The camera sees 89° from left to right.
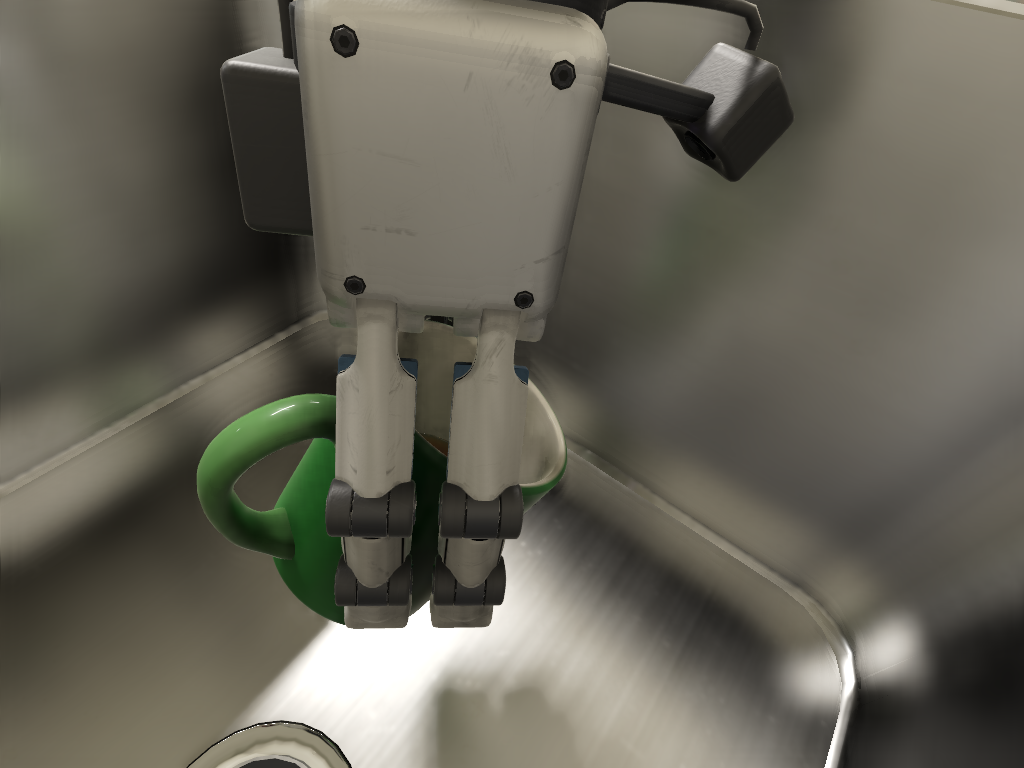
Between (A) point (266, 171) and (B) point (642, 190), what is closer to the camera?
(A) point (266, 171)

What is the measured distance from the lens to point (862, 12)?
0.571 ft

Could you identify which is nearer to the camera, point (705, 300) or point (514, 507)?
point (514, 507)

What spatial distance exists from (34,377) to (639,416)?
1.178 ft

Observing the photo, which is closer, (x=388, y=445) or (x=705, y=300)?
(x=388, y=445)

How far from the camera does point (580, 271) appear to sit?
0.299 meters

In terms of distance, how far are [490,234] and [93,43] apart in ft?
0.943

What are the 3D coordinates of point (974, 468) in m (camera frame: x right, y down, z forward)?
(0.199, 0.036, 0.225)

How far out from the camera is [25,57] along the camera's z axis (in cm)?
24.0

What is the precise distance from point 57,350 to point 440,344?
258mm

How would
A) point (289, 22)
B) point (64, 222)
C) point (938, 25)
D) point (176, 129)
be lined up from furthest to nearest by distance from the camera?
point (176, 129), point (64, 222), point (938, 25), point (289, 22)

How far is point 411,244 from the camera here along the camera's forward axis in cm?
10.2

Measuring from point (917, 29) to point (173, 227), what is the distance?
37.6cm

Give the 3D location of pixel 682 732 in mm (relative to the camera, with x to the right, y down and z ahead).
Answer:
(86, 176, 264)

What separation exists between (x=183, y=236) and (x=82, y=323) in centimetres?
7.7

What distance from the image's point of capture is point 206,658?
0.267 m

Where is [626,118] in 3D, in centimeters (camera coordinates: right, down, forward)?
(5.2, -12.1, 23.9)

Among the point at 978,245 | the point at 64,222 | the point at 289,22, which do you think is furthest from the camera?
the point at 64,222

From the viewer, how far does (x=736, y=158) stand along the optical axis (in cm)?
14.7

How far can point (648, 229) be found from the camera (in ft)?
0.855

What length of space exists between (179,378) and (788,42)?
1.334 feet

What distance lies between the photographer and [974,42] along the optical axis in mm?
162

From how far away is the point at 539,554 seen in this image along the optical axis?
322mm
